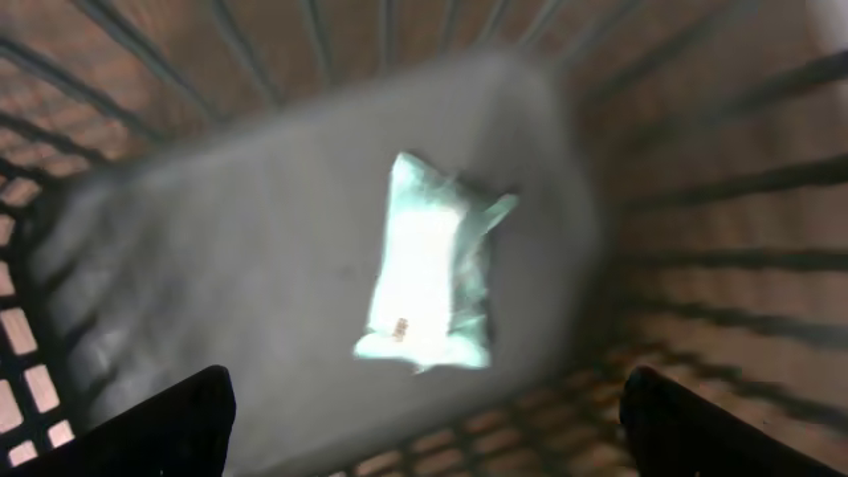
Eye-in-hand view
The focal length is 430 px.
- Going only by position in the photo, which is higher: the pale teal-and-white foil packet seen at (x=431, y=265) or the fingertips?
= the pale teal-and-white foil packet seen at (x=431, y=265)
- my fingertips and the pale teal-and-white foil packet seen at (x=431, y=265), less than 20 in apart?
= yes
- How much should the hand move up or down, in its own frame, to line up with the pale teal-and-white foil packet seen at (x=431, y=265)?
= 2.9 in down
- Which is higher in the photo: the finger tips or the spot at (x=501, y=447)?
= the finger tips
